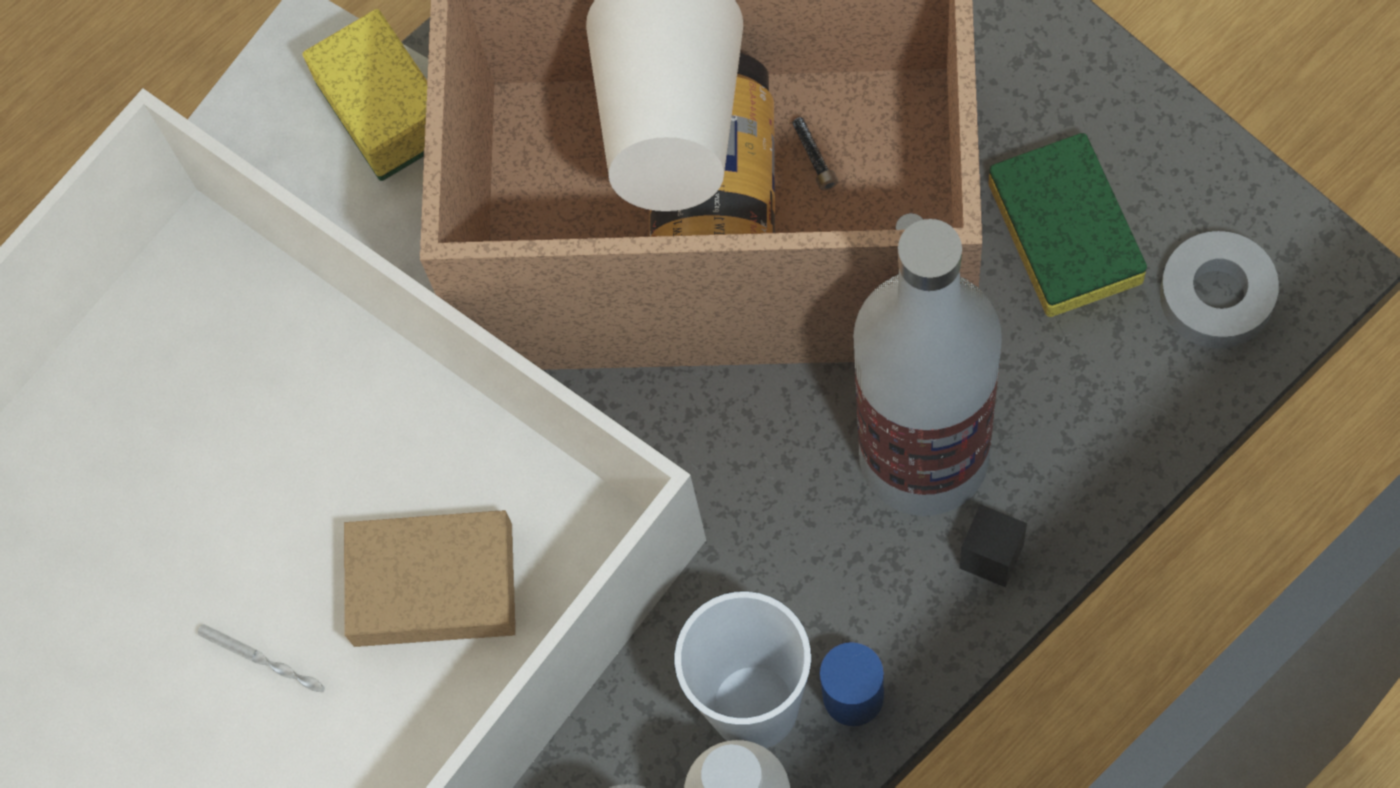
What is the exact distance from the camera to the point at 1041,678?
2.33 meters

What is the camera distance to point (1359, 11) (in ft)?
8.32

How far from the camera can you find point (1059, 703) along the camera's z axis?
2.32 m

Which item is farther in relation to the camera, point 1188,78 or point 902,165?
point 1188,78

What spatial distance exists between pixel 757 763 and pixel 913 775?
106.7 centimetres

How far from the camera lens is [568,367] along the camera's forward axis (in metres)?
1.51

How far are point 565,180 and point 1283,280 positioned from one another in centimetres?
43.6

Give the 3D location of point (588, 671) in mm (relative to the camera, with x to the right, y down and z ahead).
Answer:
(-62, 155, 1415)

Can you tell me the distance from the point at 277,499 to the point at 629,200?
0.929ft

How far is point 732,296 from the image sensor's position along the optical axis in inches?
55.23

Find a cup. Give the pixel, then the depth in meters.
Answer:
[665, 95], 1.375 meters

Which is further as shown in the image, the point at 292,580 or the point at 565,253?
the point at 292,580

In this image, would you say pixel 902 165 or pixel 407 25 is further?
pixel 407 25

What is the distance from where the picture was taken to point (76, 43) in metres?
2.63

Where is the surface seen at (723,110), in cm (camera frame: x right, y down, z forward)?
(1.3, -15.7, 139.5)

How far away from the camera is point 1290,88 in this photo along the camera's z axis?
2514 millimetres

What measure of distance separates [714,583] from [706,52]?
30.4 cm

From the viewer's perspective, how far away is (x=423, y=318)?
1.44m
